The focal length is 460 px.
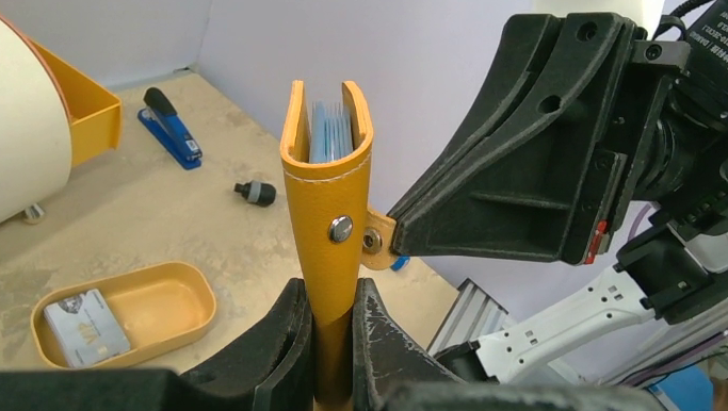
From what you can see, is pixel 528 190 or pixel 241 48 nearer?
pixel 528 190

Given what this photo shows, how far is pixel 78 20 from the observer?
0.702m

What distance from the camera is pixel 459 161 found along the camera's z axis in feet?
0.574

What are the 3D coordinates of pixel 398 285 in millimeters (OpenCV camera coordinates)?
(59, 140, 801)

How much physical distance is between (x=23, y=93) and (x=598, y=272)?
0.809 m

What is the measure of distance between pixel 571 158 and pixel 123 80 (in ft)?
2.872

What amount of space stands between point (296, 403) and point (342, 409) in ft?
0.156

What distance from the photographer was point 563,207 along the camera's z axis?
18.8 cm

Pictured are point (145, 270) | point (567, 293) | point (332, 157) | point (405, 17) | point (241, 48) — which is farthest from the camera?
point (241, 48)

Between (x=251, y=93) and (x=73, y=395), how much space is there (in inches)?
38.60

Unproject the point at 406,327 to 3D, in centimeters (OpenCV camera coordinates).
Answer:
(6.9, 19.9, 74.6)

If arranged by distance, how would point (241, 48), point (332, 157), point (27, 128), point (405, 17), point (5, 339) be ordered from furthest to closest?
point (241, 48)
point (405, 17)
point (5, 339)
point (27, 128)
point (332, 157)

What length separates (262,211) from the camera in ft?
2.544

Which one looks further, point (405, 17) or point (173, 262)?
point (405, 17)

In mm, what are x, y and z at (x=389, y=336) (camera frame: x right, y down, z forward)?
(5, 27, 92)

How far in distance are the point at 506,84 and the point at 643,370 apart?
73.4 centimetres

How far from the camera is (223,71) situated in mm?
970

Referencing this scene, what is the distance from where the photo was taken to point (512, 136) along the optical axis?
0.173 m

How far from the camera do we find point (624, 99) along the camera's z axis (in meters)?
0.192

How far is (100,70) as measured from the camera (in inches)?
31.34

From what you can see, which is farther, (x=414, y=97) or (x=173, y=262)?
(x=414, y=97)

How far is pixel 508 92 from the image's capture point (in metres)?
0.188

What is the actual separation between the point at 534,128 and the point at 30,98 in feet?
1.566
